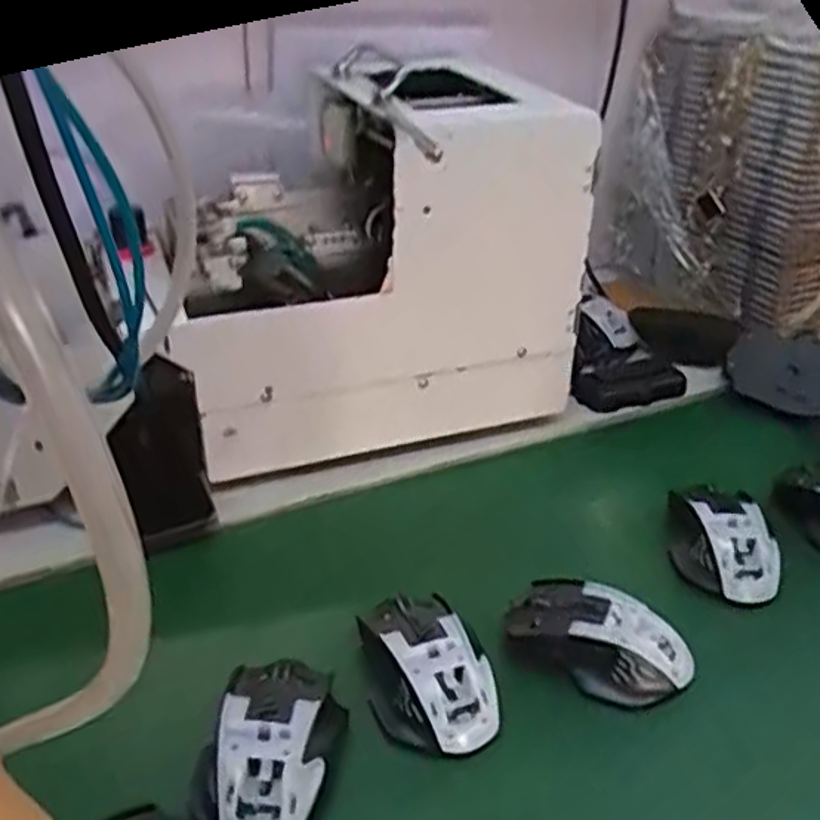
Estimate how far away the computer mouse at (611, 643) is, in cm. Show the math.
Edges: (530, 583), (684, 691)
Actual size ≈ 12.2 cm
Size in the image = √((684 - 530)² + (691 - 583)²) = 188 px
Focal length ≈ 880 px
Distance = focal length × actual size / size in the image = 880 × 12.2 / 188 = 57.1 cm
